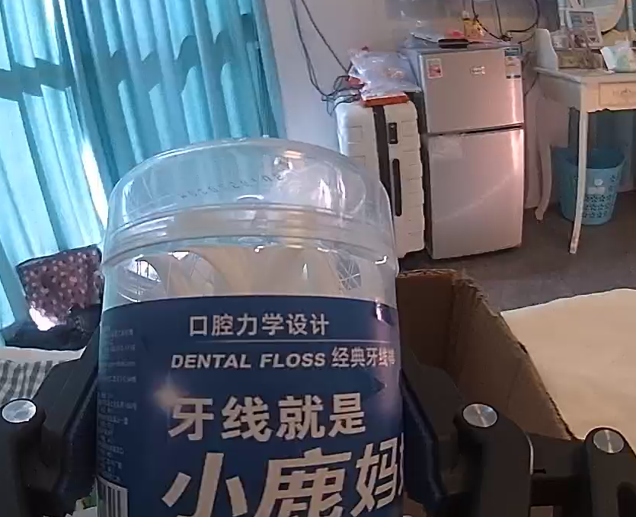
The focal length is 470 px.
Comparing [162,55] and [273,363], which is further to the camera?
[162,55]

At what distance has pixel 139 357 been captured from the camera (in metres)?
0.07

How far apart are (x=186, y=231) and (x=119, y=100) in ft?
7.12

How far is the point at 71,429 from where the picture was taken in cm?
7.0

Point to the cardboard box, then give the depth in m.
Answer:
(480,343), 0.340 m

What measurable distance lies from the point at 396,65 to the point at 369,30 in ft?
0.97

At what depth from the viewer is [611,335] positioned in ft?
1.51

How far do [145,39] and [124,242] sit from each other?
2098 mm

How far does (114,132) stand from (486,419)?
2.22m

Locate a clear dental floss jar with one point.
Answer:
(251,374)

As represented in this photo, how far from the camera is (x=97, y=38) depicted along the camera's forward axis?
5.804 feet

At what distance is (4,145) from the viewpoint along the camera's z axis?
4.621 feet

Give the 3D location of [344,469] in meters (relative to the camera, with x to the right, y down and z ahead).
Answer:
(0.005, 0.033, 0.069)

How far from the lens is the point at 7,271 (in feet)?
4.57

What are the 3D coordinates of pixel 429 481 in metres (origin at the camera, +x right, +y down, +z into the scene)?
(0.020, 0.038, 0.072)

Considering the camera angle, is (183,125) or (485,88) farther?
(183,125)

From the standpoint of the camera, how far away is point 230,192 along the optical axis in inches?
3.14

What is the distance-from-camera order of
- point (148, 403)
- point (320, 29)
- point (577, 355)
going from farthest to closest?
point (320, 29), point (577, 355), point (148, 403)

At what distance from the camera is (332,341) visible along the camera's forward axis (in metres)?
0.07
